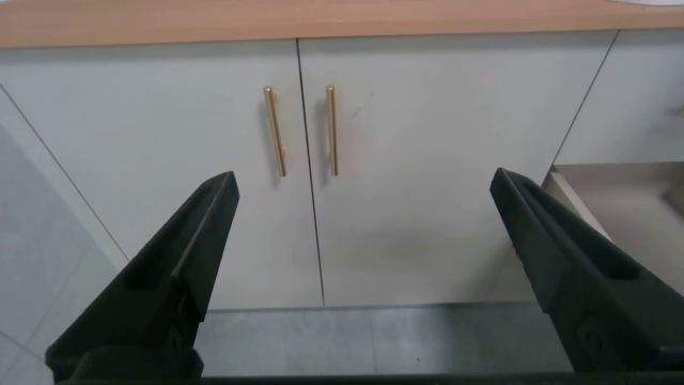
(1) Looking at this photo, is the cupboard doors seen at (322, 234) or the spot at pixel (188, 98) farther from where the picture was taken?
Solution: the cupboard doors seen at (322, 234)
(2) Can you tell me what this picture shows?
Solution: A gripper's two dark fingers are in front of white cabinet doors with thin gold-coloured handles, beneath a wood-toned countertop and beside an open drawer.
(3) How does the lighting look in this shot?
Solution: It is fairly soft and even, with faint shadows beside the handles.
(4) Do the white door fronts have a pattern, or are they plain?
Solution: Plain, with no pattern
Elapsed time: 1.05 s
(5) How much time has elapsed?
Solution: 1.05 s
